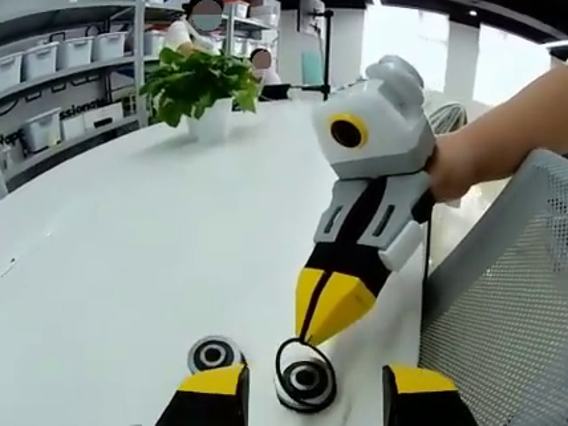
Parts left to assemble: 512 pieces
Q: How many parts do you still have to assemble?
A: 512 pieces
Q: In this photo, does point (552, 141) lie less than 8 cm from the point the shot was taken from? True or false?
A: False.
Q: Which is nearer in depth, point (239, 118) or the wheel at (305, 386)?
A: The wheel at (305, 386).
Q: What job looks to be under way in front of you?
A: Someone seems to be using a hand-held gripper to handle a black ring at one of the round metal parts on the table.
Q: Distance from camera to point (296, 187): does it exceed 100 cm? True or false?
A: False.
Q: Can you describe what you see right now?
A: A person's arm holds a white, grey and yellow gripper device over a round metal part on a white table, with a leafy plant, storage shelves and people in the background.
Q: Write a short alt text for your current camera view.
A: A hand-held gripper with a yellow tip holds a thin black ring over a round part on a white table.
